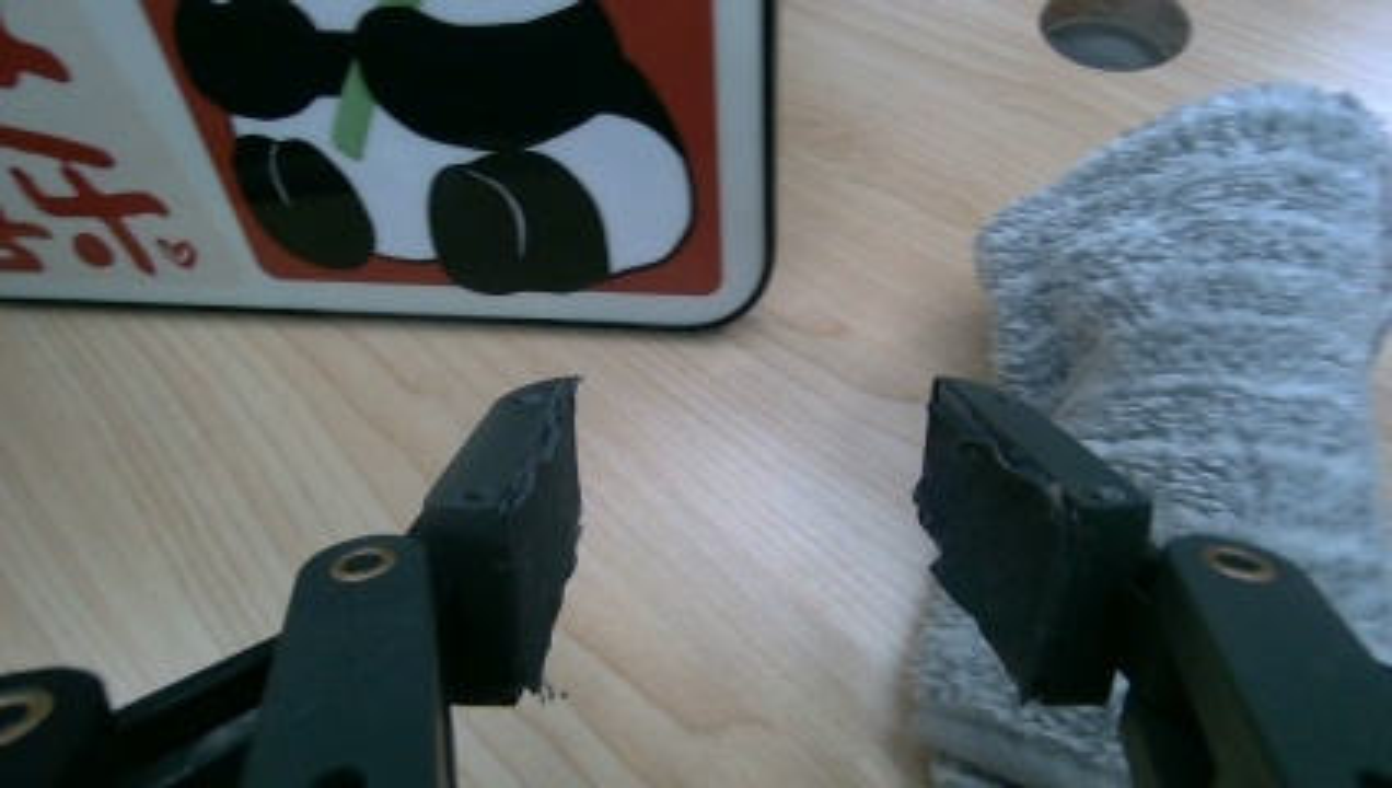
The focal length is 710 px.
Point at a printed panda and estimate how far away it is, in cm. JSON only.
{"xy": [451, 123], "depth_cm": 17.8}
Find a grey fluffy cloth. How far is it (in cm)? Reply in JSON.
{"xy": [1186, 270], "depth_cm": 13.0}
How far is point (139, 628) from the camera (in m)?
0.189
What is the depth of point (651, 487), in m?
0.190
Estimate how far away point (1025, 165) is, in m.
0.225
